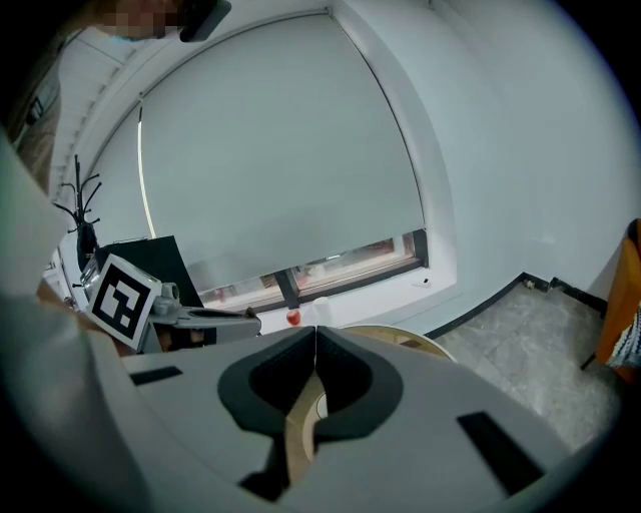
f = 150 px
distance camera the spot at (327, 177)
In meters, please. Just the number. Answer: 0.685
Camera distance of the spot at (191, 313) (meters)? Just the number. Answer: 0.138
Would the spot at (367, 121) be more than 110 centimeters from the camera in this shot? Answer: No.
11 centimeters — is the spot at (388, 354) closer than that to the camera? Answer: Yes.
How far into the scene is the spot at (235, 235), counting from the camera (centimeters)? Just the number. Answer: 73.9
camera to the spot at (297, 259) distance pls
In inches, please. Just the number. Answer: 30.5
